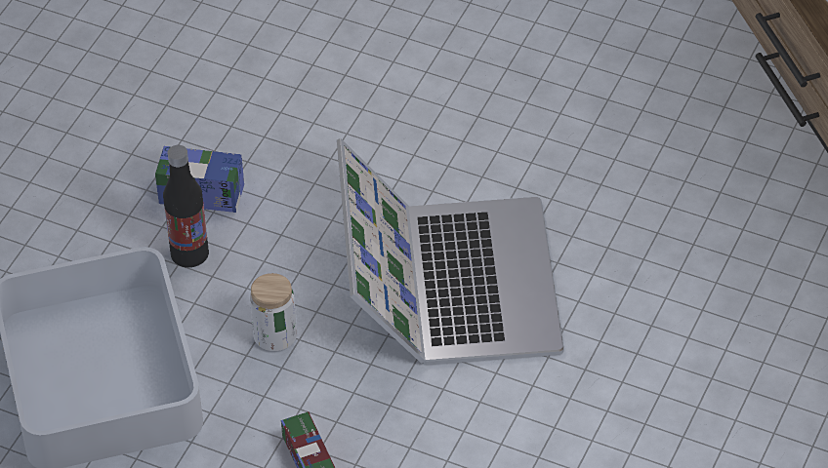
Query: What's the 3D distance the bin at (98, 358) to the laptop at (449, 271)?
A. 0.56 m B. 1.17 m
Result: A
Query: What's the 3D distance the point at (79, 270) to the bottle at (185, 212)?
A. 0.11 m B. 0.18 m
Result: B
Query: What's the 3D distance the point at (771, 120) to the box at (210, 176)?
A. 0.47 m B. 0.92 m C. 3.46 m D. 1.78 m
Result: B
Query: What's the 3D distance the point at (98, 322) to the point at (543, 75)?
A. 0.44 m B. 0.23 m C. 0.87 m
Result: C
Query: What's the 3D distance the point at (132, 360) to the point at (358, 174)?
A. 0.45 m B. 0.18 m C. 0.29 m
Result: A
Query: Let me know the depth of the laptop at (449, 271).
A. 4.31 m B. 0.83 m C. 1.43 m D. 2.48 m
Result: A
